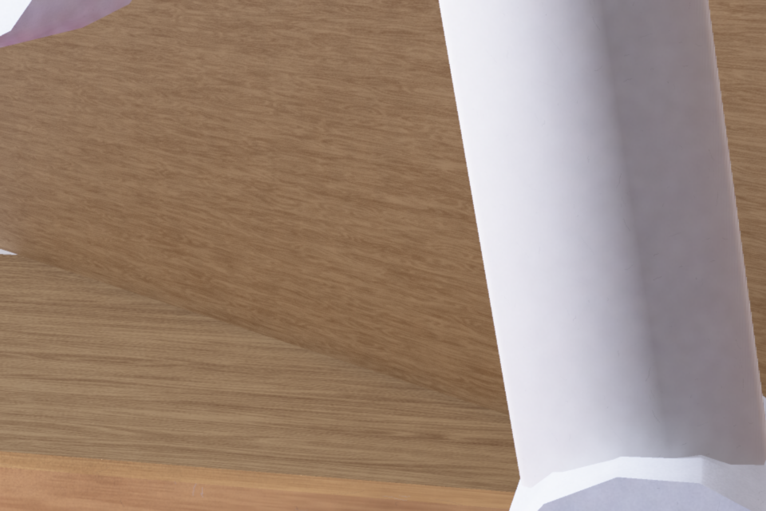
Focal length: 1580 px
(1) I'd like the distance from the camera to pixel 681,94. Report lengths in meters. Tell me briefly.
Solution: From the viewpoint of this photo, pixel 681,94 is 0.45 m away.
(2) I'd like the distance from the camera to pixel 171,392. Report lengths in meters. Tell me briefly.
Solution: From the viewpoint of this photo, pixel 171,392 is 3.81 m away.
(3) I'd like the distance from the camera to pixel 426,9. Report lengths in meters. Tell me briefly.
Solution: From the viewpoint of this photo, pixel 426,9 is 3.60 m away.
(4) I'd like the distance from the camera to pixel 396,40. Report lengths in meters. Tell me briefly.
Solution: From the viewpoint of this photo, pixel 396,40 is 3.69 m away.
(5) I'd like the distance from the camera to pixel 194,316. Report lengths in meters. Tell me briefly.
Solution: From the viewpoint of this photo, pixel 194,316 is 4.46 m away.
